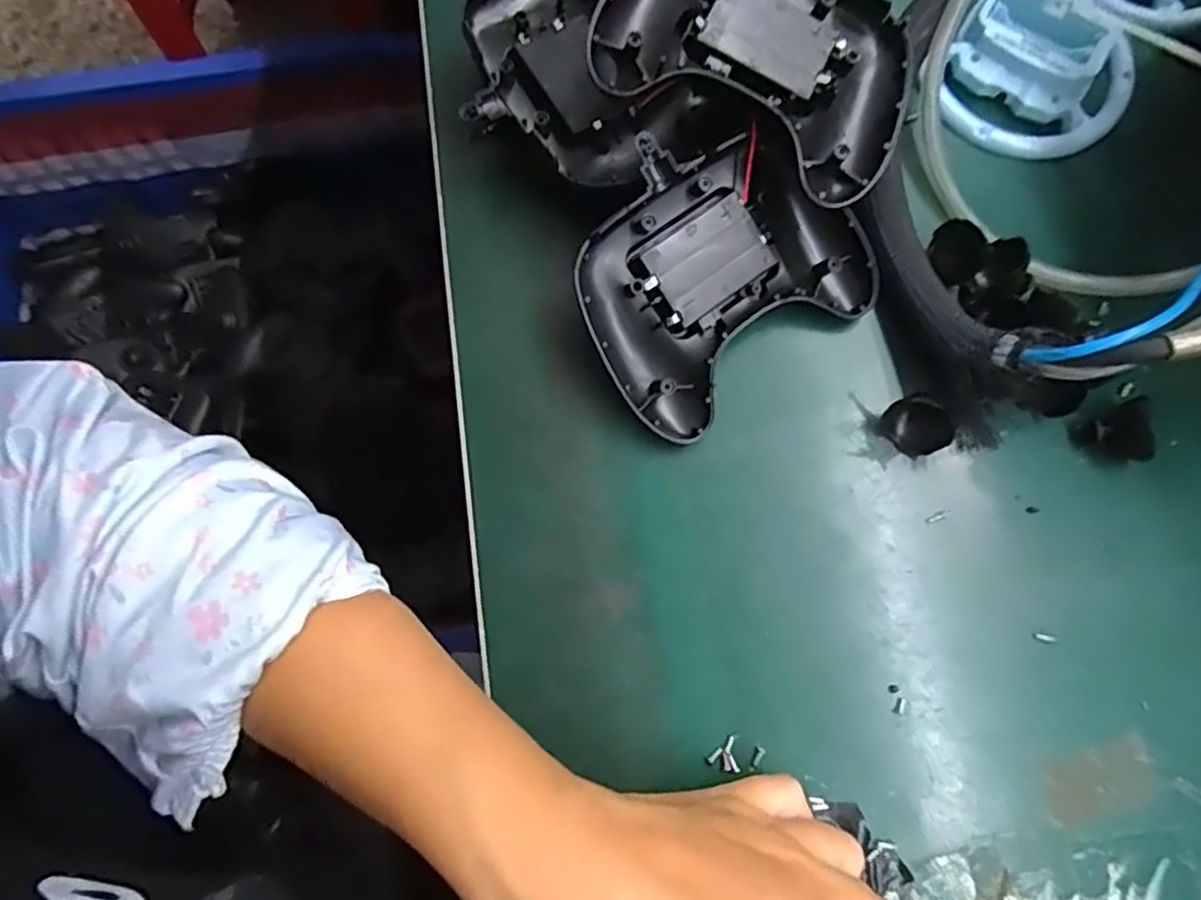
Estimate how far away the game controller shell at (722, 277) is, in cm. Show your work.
Edges: (615, 387), (849, 211)
True size ~ 12.1 cm
Apparent size = sqrt((849 - 615)**2 + (387 - 211)**2) = 293 px
Focal length ~ 700 px
Distance from the camera = focal length * true size / apparent size = 700 * 12.1 / 293 = 28.9 cm
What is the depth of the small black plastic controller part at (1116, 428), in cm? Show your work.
Edges: (1067, 430), (1153, 430)
True size ~ 3.5 cm
Apparent size = 1153 - 1067 = 86 px
Distance from the camera = focal length * true size / apparent size = 700 * 3.5 / 86 = 28.5 cm
